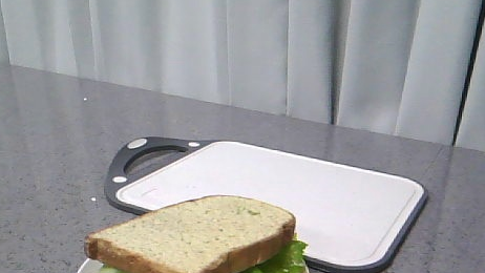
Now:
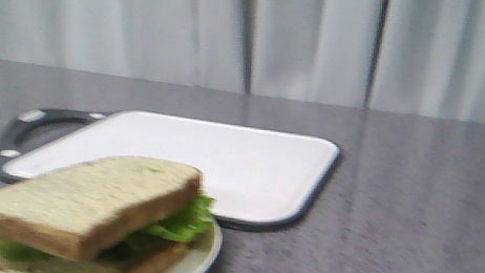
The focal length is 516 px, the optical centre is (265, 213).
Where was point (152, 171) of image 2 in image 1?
[251, 214]
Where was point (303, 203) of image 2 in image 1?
[390, 249]
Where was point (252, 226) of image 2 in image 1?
[339, 269]
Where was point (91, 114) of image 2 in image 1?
[189, 143]
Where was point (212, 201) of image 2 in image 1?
[304, 246]
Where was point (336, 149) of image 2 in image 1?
[422, 191]
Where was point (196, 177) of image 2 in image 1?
[291, 223]
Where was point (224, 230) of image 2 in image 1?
[312, 271]
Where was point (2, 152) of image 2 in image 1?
[114, 179]
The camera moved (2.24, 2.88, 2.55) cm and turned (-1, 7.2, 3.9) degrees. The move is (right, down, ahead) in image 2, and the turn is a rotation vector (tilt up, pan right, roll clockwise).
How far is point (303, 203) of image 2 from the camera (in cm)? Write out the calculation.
Match in image 1: (390, 249)
Lens distortion: small
Corrected for the turn = (390, 249) rotated by (1, -7.2, -3.9) degrees = (325, 233)
Shift in y = 233 − 203 = 30 px
Pixels from centre = 233 − 213 = 20 px
Depth = (focal length × move down − pixels from centre × move ahead) ÷ shift = (516 × 2.88 − 20 × 2.55) ÷ 30 = (1486.08 − 51) ÷ 30 = 1435.08 ÷ 30 = 47.8 cm
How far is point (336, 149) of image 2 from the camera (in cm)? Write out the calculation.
Match in image 1: (422, 191)
Lens distortion: small
Corrected for the turn = (422, 191) rotated by (1, -7.2, -3.9) degrees = (352, 175)
Shift in y = 175 − 149 = 26 px
Pixels from centre = 175 − 213 = -38 px
Depth = (focal length × move down − pixels from centre × move ahead) ÷ shift = (516 × 2.88 − (-38) × 2.55) ÷ 26 = (1486.08 − (-96.9)) ÷ 26 = 1582.98 ÷ 26 = 60.9 cm
